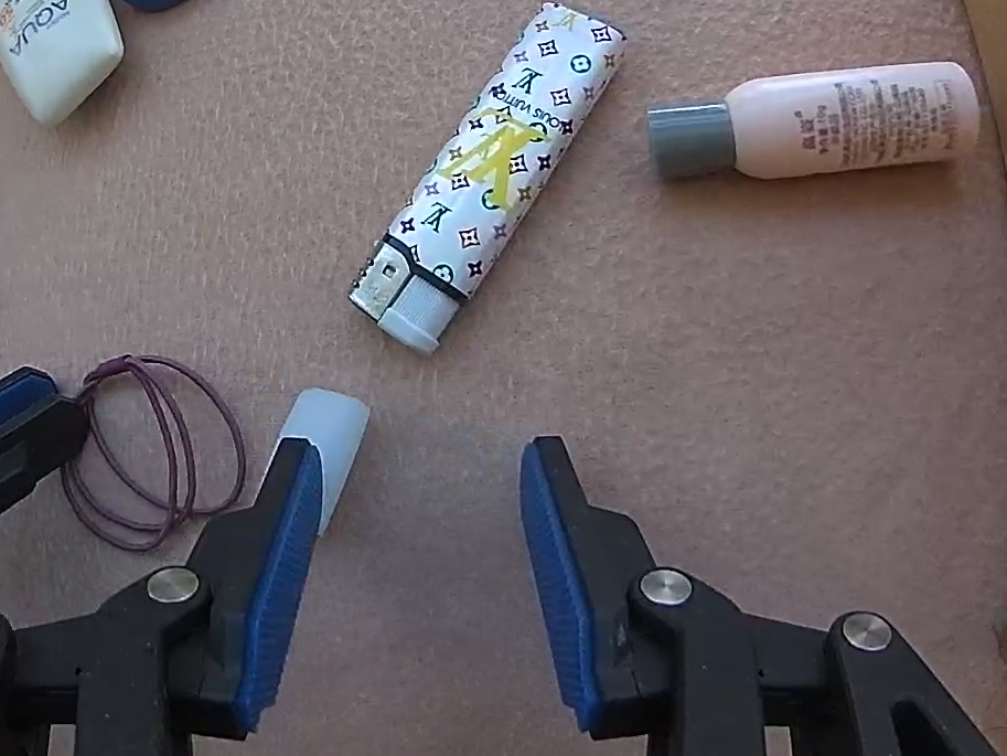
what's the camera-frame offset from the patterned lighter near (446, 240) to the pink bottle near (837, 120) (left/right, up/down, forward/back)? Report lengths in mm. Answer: right: 73 millimeters, up: 22 millimeters, back: 28 millimeters
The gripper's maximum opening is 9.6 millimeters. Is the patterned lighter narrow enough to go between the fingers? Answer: no
